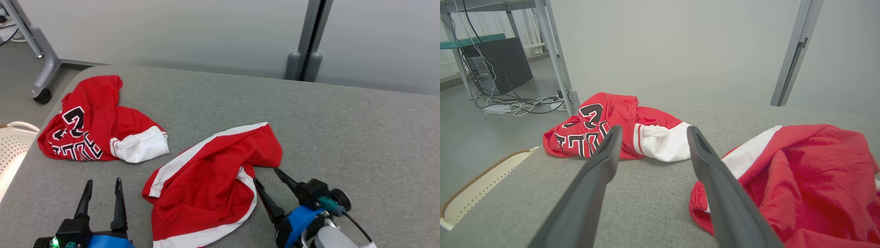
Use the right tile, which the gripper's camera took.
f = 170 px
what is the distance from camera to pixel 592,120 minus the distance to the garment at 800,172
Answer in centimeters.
12.5
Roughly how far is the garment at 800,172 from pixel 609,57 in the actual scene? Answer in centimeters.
77.6
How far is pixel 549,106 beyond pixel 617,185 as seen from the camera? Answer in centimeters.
105.0
